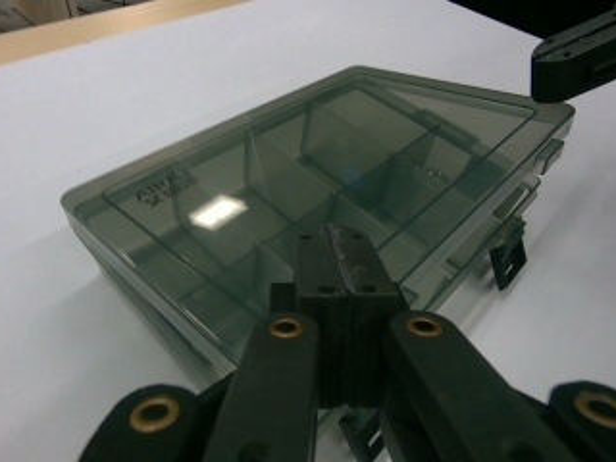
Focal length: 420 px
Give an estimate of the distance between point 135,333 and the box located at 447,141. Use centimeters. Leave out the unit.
20

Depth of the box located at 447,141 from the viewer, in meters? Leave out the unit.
0.25

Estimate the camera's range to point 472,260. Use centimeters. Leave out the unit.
18

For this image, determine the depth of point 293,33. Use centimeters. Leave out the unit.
40

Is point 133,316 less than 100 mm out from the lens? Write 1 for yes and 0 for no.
0

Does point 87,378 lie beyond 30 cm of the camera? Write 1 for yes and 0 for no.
0

